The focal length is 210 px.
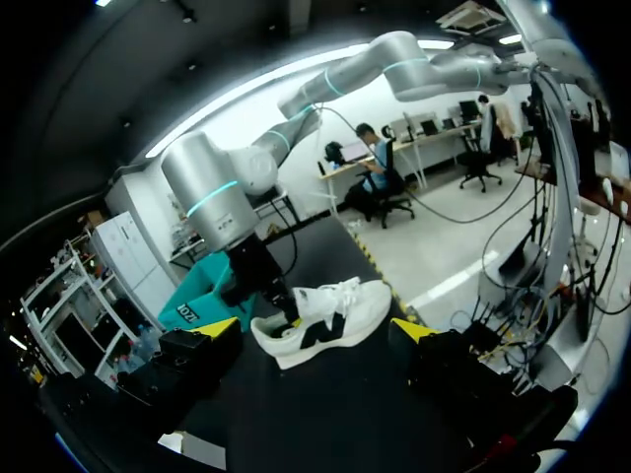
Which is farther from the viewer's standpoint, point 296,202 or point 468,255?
point 296,202

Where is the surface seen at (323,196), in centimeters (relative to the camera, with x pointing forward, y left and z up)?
(325.0, -12.3, 72.0)

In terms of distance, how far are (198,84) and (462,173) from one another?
4492 millimetres

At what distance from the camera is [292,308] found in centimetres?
35.3

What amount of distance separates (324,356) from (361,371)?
0.088 meters

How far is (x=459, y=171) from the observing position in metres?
2.865

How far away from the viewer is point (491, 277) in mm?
714

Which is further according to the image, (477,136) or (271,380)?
(477,136)

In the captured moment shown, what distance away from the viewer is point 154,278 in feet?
8.463

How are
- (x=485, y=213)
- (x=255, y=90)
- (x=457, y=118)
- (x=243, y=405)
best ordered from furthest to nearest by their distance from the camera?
1. (x=457, y=118)
2. (x=255, y=90)
3. (x=485, y=213)
4. (x=243, y=405)

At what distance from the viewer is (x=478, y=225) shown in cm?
158.5

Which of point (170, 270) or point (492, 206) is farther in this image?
point (170, 270)

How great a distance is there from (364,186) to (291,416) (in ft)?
7.894

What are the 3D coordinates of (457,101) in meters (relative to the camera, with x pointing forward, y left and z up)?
(2.750, -2.884, 2.871)

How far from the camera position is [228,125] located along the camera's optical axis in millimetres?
2759

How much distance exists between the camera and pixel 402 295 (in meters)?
1.382

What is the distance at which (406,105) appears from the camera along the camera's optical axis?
111.68 inches

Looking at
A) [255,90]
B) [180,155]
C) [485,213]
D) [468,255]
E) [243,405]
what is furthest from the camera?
[255,90]

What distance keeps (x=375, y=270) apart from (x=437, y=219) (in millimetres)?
1920

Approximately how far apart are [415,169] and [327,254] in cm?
311.8

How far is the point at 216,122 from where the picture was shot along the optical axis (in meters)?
2.714

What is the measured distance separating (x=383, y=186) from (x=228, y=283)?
2.168 metres

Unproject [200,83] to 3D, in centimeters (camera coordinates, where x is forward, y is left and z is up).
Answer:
(210.4, 176.0, 242.1)
